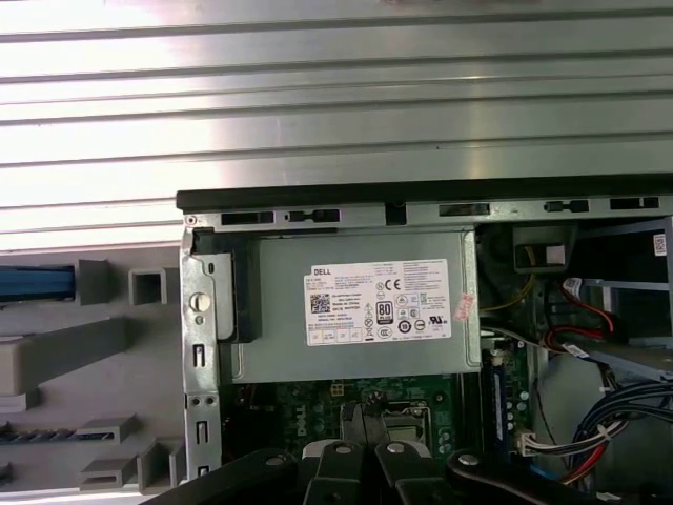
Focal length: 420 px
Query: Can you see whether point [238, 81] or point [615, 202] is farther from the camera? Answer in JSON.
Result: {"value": "point [238, 81]"}
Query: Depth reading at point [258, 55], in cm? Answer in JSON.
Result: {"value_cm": 38.4}
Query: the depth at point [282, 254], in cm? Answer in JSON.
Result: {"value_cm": 22.0}
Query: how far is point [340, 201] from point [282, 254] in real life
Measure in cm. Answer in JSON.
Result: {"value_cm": 4.1}
